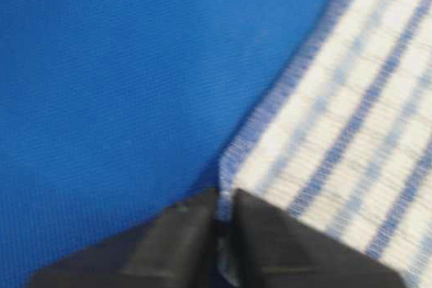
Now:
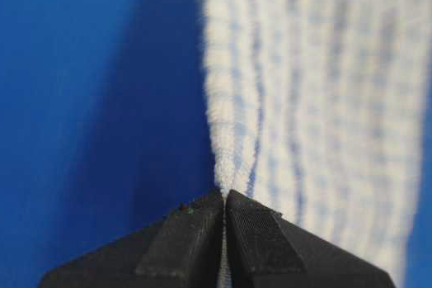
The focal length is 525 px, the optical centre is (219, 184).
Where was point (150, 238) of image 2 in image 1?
on the gripper
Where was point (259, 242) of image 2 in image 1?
on the gripper
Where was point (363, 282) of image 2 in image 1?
on the gripper
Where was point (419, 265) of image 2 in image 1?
out of view
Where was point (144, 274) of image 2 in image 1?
on the gripper
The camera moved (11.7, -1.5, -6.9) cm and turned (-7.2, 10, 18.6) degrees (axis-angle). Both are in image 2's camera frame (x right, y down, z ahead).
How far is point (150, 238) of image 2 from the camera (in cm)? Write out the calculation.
Same point in image 1: it moves with the camera, so can't triangulate
Depth ~ 11.4 cm
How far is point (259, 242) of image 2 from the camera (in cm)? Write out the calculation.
Same point in image 1: it moves with the camera, so can't triangulate
Depth ~ 11.2 cm
